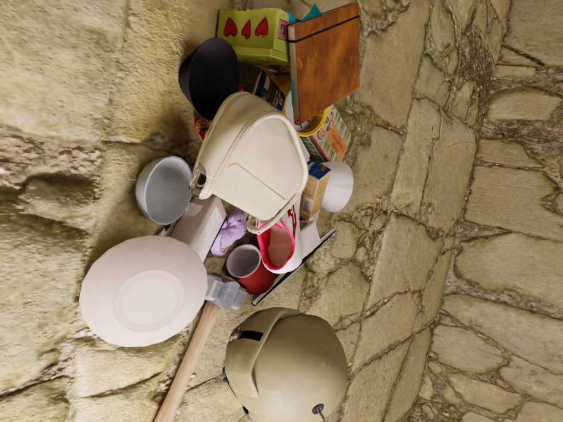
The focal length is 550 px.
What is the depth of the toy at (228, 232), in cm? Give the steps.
Endpoints: (239, 209), (214, 256)
Actual size ~ 9.8 cm
Size in the image = sqrt((239 - 214)**2 + (256 - 209)**2) = 53 px
Distance from the camera = focal length * actual size / size in the image = 550 * 9.8 / 53 = 101.7 cm
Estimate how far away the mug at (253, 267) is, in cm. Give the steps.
Endpoints: (234, 248), (263, 292)
Actual size ~ 10.6 cm
Size in the image = sqrt((263 - 234)**2 + (292 - 248)**2) = 53 px
Distance from the camera = focal length * actual size / size in the image = 550 * 10.6 / 53 = 110.0 cm
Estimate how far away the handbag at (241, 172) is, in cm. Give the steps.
Endpoints: (260, 98), (197, 198)
Actual size ~ 19.4 cm
Size in the image = sqrt((260 - 197)**2 + (198 - 98)**2) = 118 px
Distance from the camera = focal length * actual size / size in the image = 550 * 19.4 / 118 = 90.4 cm
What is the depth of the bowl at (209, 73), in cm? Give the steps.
Endpoints: (235, 52), (188, 100)
Actual size ~ 10.4 cm
Size in the image = sqrt((235 - 188)**2 + (100 - 52)**2) = 67 px
Distance from the camera = focal length * actual size / size in the image = 550 * 10.4 / 67 = 85.4 cm
